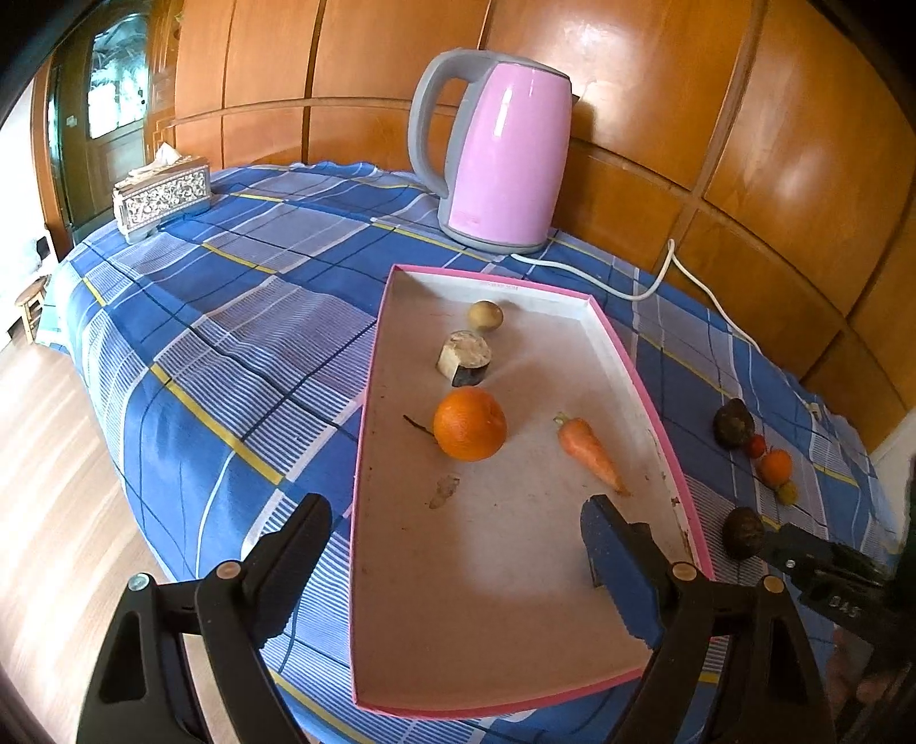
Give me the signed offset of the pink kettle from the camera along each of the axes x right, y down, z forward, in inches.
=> (1.8, -9.0, 13.2)
